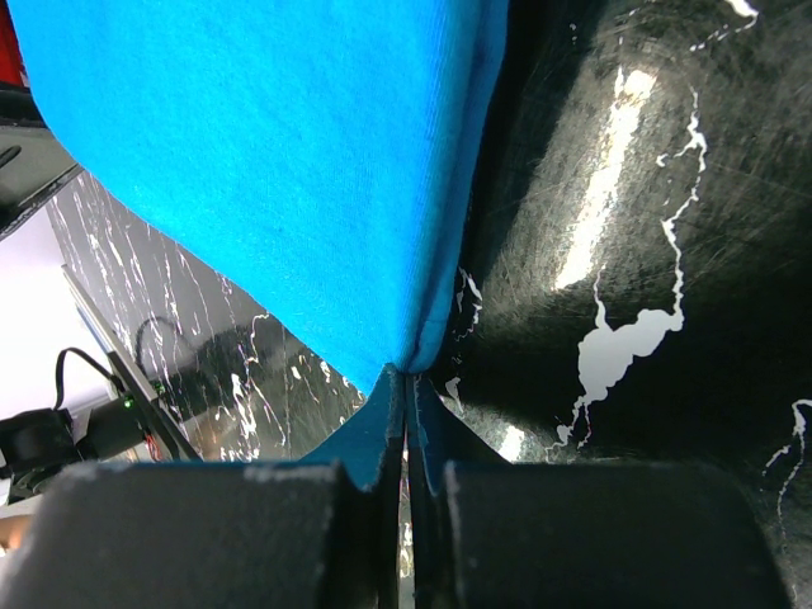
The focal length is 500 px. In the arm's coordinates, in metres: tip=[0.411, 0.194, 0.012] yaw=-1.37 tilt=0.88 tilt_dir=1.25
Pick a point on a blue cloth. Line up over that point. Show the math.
Blue cloth: pixel (294, 138)
Spot straight below the gripper: (416, 368)
Error right in the picture ≈ -0.022 m
Error up in the picture ≈ 0.067 m
Picture right, in the arm's axes = (cos(yaw), sin(yaw)) = (cos(-1.37), sin(-1.37)) = (0.199, -0.980)
Picture up, in the arm's axes = (-sin(yaw), cos(yaw)) = (0.980, 0.199)
Move = error right * picture right + error up * picture up = -0.022 * (0.199, -0.980) + 0.067 * (0.980, 0.199) = (0.061, 0.035) m
New position = tip + move = (0.411, 0.194) + (0.061, 0.035) = (0.472, 0.229) m
Length of the move = sqrt(0.061^2 + 0.035^2) = 0.070 m
Lined up before moving (within 0.02 m)? 0.070 >= 0.02, so no
